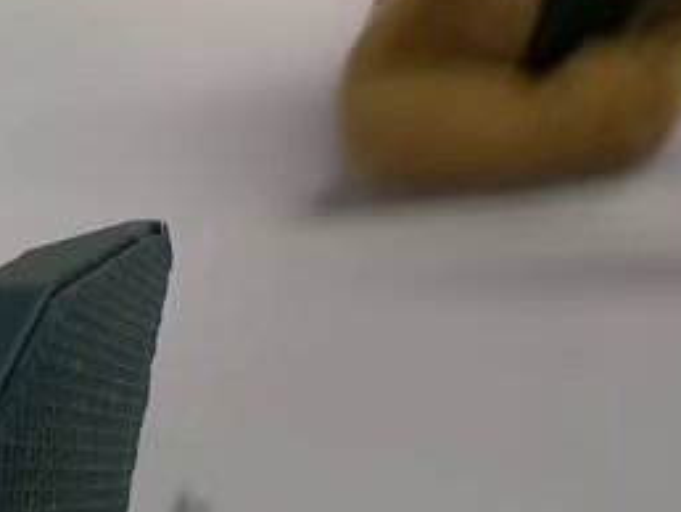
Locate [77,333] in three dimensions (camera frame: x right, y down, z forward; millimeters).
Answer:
(-20, 6, 81)

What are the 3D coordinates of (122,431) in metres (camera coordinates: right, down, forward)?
(-0.018, 0.015, 0.091)

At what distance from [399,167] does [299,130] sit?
33mm

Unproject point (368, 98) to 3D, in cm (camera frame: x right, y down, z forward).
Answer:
(0.7, -3.8, 25.0)

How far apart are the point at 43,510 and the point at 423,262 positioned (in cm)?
15.3

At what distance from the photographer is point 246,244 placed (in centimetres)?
23.2

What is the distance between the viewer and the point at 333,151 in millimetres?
255

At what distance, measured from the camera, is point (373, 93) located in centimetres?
25.0

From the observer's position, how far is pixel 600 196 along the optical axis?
0.754ft

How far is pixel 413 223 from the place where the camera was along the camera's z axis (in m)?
0.231

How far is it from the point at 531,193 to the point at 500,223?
0.040 ft

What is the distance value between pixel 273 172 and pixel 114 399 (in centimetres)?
16.6

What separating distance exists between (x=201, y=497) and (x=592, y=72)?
13.4 centimetres

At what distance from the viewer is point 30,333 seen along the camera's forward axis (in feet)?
0.245

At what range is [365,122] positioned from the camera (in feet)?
0.810

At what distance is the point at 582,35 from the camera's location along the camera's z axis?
0.820 feet

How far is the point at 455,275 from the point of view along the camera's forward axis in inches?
8.50
